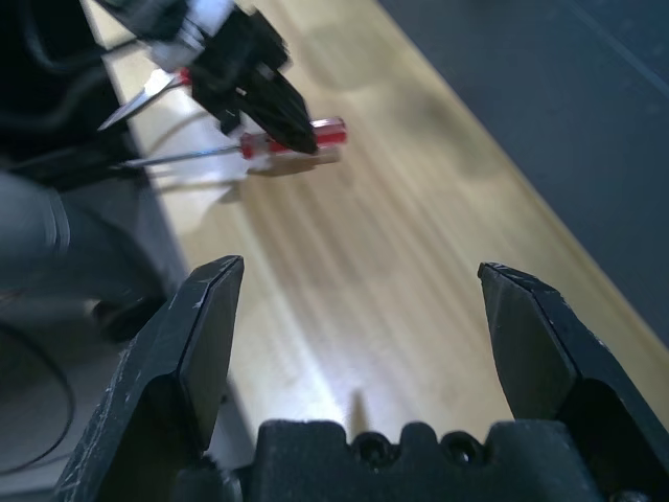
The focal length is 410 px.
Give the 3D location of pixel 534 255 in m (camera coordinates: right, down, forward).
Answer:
(0.167, 0.003, 0.332)

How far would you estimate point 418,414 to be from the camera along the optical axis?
0.28 meters

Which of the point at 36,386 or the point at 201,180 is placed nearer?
the point at 201,180

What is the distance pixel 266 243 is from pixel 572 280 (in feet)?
0.80

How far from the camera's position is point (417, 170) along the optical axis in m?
0.36

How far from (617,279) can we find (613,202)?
6.4cm

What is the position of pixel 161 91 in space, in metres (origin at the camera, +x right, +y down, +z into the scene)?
(-0.150, -0.144, 0.371)

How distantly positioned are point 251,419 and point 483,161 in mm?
290

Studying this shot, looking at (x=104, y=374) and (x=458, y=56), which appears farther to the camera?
(x=104, y=374)

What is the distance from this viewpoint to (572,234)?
13.48 inches

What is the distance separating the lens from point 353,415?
0.27 m

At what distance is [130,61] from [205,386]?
0.40 m

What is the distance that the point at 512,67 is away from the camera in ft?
1.09

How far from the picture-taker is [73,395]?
0.80 metres

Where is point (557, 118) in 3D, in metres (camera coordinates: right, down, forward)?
(0.177, -0.102, 0.314)

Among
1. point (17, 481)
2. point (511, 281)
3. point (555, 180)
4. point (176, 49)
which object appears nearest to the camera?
point (511, 281)

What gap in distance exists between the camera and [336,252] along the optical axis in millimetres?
321

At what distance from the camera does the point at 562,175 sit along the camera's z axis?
0.33 meters

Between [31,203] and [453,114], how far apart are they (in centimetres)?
39.1

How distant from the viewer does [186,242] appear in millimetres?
315

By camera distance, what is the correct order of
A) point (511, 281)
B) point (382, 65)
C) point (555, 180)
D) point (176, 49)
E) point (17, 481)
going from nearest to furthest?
point (511, 281) < point (176, 49) < point (555, 180) < point (382, 65) < point (17, 481)

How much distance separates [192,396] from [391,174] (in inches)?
12.03
